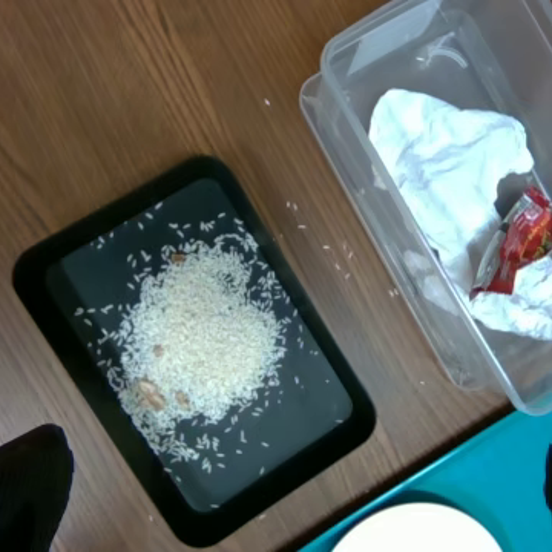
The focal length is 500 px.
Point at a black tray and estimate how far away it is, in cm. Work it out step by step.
Location: (72, 273)
Edges: (106, 205), (291, 491)
Size in the image = √((291 - 106)² + (491 - 205)²) = 341 px
Real size ≈ 29.0 cm
Depth = focal length × real size / size in the image = 500 × 29.0 / 341 = 42.5 cm
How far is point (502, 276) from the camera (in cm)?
40.7
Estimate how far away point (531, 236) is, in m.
0.446
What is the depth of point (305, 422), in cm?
43.9
